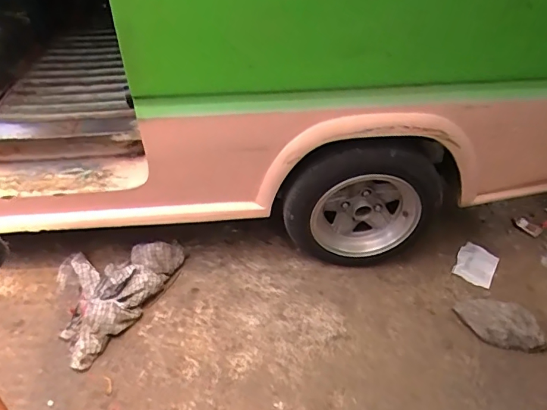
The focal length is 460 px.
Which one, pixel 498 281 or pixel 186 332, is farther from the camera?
pixel 498 281

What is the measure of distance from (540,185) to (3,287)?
5.822 feet

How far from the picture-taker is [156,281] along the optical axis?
1469mm

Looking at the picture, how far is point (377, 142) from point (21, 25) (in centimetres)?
154.1

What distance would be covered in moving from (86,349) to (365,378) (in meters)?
0.813

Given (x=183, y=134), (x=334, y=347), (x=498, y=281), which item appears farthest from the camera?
(x=498, y=281)

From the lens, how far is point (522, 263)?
1.703 m

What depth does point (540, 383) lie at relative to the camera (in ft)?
4.304

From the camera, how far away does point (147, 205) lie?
54.31 inches

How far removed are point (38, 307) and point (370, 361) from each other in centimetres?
105.1

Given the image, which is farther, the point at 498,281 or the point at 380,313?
the point at 498,281

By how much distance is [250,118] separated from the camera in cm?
124.2

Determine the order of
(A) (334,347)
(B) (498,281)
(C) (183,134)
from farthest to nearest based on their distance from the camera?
1. (B) (498,281)
2. (A) (334,347)
3. (C) (183,134)

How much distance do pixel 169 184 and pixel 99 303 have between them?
0.439 metres

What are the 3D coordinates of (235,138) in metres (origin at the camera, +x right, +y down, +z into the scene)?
(-0.105, -0.182, 1.264)

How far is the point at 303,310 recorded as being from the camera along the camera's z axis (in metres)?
1.488

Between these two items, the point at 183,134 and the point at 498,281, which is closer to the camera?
the point at 183,134

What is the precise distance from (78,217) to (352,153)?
0.844 metres

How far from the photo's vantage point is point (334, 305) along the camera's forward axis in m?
1.496

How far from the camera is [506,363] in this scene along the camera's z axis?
1.358 m

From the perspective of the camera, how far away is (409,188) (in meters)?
1.400

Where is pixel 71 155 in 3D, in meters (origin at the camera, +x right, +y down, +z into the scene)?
(-0.657, -0.161, 1.495)

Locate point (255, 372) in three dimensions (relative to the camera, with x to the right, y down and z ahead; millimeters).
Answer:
(-53, 480, 1323)
